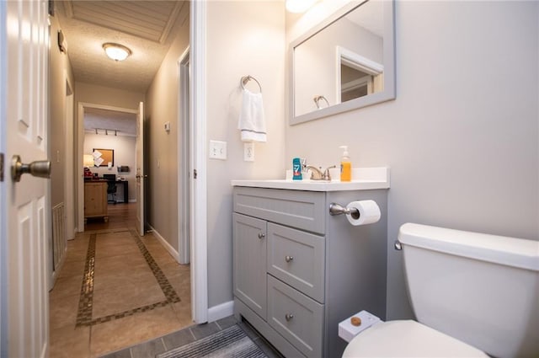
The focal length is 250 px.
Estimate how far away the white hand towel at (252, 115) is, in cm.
160.5
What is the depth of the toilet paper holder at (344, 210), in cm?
95.3
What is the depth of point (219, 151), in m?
1.568
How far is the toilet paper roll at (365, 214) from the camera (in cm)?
93.5
